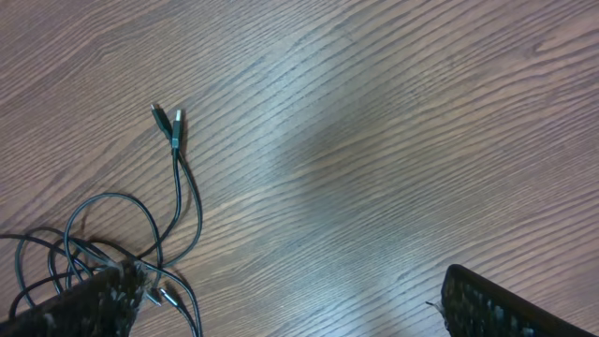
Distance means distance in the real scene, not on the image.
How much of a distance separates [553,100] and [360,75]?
0.646 feet

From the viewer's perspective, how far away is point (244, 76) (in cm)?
31.8

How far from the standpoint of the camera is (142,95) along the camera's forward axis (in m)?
0.327

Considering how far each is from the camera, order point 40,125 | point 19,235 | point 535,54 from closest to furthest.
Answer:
point 535,54 < point 40,125 < point 19,235

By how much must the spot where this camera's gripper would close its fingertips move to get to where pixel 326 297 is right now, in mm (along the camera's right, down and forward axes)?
(35, 118, 260)

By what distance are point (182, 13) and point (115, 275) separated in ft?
1.001

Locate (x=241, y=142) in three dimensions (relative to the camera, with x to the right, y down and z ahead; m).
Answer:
(-0.059, -0.026, 0.330)

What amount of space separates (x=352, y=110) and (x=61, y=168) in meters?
0.336

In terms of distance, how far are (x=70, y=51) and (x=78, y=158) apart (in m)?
0.116

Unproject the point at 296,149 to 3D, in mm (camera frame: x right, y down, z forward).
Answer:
(-1, -19, 327)

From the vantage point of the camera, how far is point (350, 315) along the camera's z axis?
357 mm

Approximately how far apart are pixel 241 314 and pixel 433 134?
0.303 meters

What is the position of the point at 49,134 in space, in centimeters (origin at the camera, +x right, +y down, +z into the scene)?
(-28.1, -3.7, 34.1)

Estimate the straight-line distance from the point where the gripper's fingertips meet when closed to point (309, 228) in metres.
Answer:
0.250

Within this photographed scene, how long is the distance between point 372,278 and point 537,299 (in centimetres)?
18.7

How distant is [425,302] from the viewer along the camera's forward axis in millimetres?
349

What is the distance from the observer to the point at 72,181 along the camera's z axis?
1.143 feet

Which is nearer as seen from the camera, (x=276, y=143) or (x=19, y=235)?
(x=276, y=143)

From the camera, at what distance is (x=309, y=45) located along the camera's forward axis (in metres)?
0.309

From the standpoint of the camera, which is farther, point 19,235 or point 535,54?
point 19,235

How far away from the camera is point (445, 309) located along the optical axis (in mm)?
95

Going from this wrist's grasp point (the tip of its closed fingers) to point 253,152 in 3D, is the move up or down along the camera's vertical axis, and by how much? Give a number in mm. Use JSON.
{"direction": "up", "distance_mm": 51}

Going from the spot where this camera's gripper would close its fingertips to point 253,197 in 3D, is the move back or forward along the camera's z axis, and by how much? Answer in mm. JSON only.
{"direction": "forward", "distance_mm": 244}

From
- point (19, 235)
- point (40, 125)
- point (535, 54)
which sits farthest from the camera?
point (19, 235)

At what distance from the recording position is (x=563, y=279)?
335 millimetres

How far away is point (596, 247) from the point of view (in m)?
0.327

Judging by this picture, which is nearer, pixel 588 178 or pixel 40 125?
pixel 588 178
